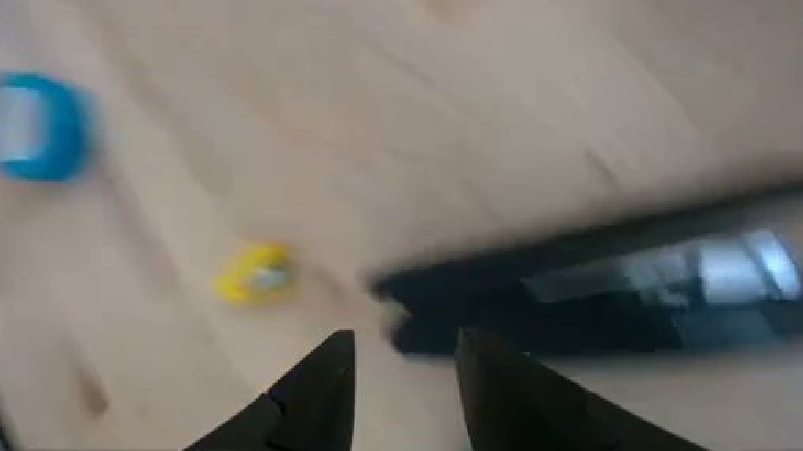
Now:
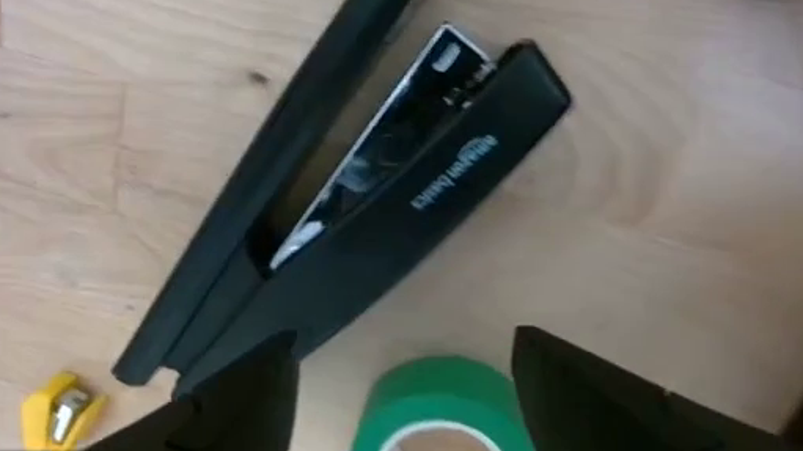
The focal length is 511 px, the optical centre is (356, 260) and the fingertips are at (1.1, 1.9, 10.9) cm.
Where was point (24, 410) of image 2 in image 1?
[238, 254]
